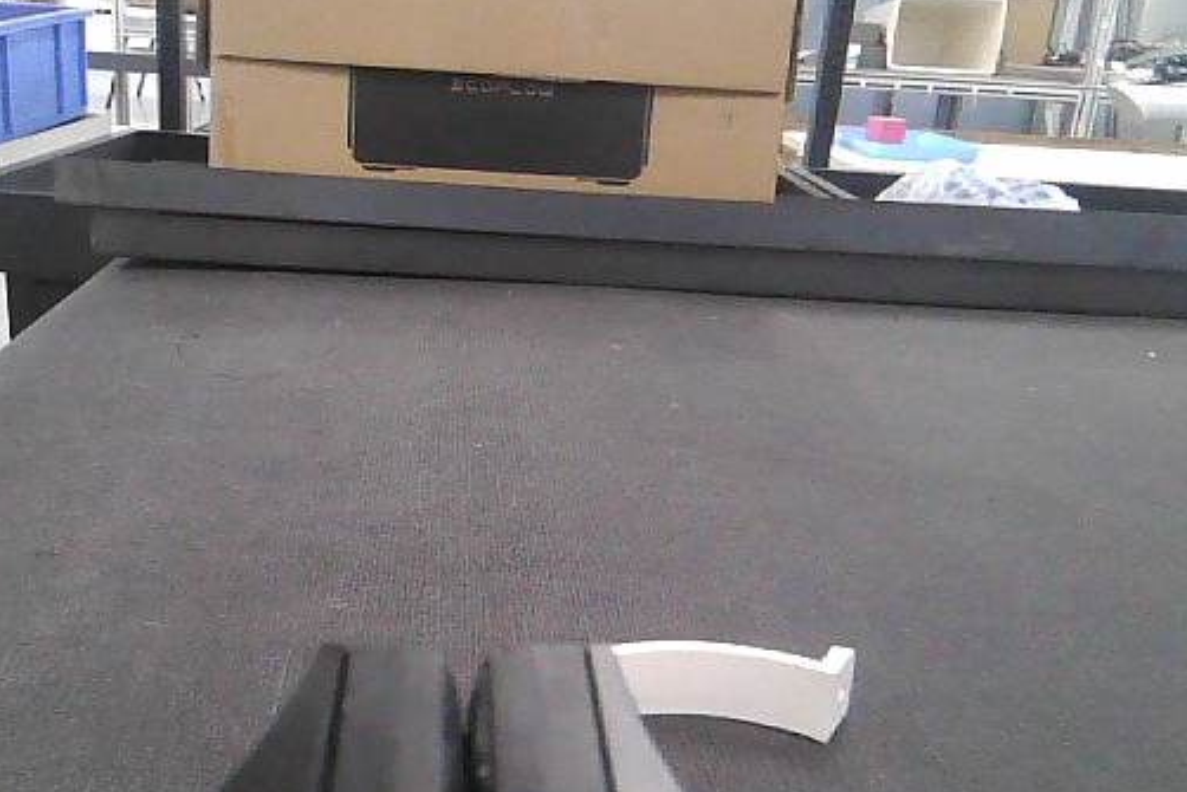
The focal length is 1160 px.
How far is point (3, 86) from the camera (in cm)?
145.1
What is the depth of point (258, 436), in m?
0.608
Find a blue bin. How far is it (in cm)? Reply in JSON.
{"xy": [1, 65], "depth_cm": 144.2}
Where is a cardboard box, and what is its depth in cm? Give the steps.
Location: (405, 39)
Edges: (213, 26), (788, 62)
Apparent size = sqrt((788 - 213)**2 + (62 - 26)**2) = 576 px
Actual size ~ 44.1 cm
Distance = focal length * actual size / apparent size = 1160 * 44.1 / 576 = 88.8 cm
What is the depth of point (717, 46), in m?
0.896
